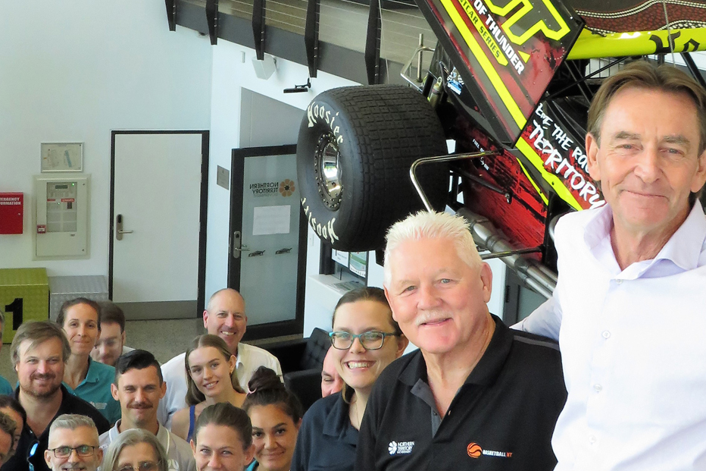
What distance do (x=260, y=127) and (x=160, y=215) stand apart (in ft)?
5.95

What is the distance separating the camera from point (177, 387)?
19.4 ft

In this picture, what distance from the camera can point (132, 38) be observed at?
12499 millimetres

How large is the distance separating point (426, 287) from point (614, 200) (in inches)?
18.9

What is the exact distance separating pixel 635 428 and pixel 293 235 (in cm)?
1059

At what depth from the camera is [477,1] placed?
390cm

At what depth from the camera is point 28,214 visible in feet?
41.0

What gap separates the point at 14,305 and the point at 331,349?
30.9 ft

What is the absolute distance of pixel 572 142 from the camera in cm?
405

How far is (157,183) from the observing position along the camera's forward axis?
1300 cm

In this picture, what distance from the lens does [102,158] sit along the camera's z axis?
12.7 metres

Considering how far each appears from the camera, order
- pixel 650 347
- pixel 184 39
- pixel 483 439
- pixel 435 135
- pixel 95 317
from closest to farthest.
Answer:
pixel 650 347 < pixel 483 439 < pixel 435 135 < pixel 95 317 < pixel 184 39

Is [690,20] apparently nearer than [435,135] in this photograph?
Yes

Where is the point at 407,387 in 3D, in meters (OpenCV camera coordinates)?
(0.13, 0.36, 2.60)

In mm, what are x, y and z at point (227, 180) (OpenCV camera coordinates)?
(-1451, -631, 12537)

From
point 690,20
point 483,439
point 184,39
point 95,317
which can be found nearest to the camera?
point 483,439

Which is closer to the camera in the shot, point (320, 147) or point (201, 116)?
point (320, 147)

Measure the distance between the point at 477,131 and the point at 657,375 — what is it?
2851mm

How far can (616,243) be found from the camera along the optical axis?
7.46 feet

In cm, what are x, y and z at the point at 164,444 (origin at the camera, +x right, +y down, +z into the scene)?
(-85, 94, 482)

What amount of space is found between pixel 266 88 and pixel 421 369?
9.13 m

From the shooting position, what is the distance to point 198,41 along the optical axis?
12762mm

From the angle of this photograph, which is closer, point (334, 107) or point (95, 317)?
point (334, 107)
